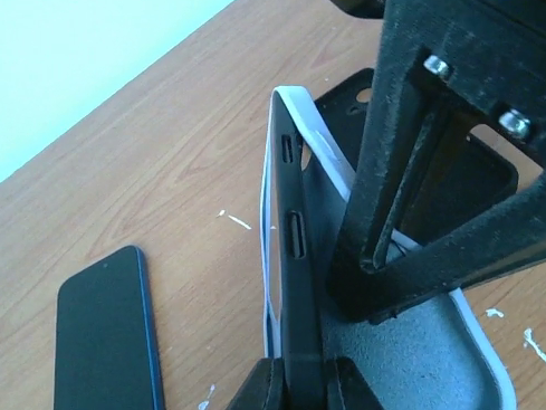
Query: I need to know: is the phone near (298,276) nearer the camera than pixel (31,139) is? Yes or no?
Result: Yes
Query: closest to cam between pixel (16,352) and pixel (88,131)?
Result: Between pixel (88,131) and pixel (16,352), the nearer to the camera turns out to be pixel (16,352).
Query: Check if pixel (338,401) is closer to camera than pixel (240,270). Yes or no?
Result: Yes
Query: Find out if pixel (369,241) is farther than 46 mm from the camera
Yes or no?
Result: Yes
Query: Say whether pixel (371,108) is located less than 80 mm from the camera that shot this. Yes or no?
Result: No
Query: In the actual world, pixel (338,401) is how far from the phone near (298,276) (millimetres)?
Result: The direct distance between pixel (338,401) and the phone near (298,276) works out to 34 mm.
